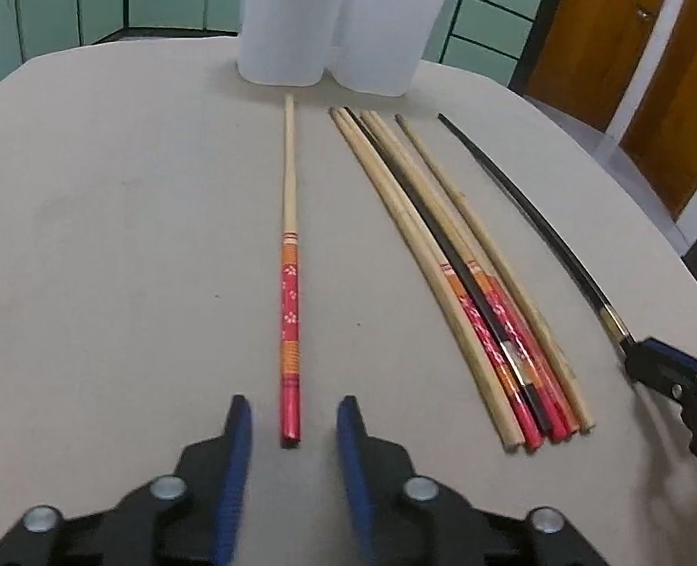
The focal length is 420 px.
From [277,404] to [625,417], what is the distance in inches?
6.19

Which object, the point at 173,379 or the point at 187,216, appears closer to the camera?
the point at 173,379

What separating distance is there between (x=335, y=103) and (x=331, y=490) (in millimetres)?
261

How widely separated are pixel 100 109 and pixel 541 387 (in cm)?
29.7

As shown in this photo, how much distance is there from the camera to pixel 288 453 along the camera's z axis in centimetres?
11.8

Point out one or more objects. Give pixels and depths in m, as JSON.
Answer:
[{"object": "red-handled chopstick", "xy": [288, 284], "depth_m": 0.159}, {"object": "tabletop", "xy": [15, 284], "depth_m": 0.130}]

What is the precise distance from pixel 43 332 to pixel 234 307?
73 millimetres

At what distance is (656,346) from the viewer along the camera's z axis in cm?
16.2

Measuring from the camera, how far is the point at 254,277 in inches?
6.35

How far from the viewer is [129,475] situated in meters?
0.10

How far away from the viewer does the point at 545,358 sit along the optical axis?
16.8cm

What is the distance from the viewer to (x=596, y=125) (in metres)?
2.51

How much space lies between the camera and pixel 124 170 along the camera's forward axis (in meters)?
0.19

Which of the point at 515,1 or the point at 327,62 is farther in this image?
the point at 515,1

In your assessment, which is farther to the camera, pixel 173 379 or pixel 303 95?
pixel 303 95

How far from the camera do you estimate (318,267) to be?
173mm

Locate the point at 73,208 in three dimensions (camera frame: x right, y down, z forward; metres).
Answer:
(-0.126, -0.037, 0.164)

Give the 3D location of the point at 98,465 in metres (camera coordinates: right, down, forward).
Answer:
(-0.071, 0.053, 0.099)
